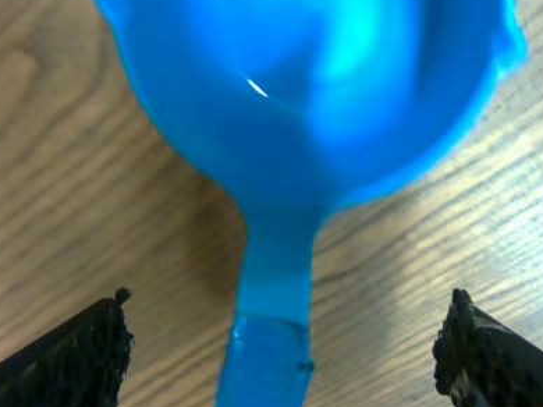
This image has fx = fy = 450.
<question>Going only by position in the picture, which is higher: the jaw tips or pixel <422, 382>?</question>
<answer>The jaw tips</answer>
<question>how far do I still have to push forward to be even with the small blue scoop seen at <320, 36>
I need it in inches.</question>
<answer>Approximately 2.8 in</answer>
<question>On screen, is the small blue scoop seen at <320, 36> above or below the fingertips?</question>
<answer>Above</answer>
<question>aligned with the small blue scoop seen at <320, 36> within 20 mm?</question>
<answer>No</answer>
